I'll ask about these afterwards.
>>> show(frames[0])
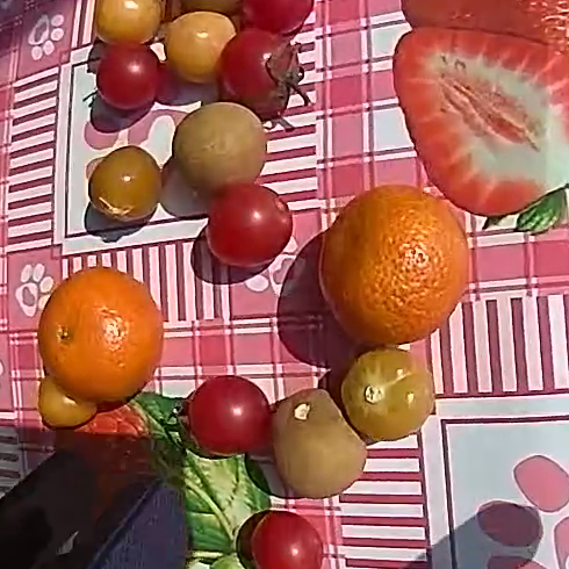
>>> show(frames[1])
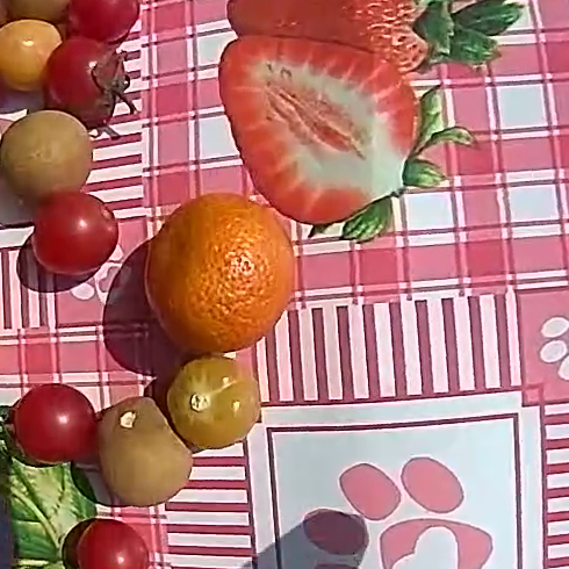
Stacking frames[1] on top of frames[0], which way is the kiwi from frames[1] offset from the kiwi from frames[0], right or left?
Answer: Left
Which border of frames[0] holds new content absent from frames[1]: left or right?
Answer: Left
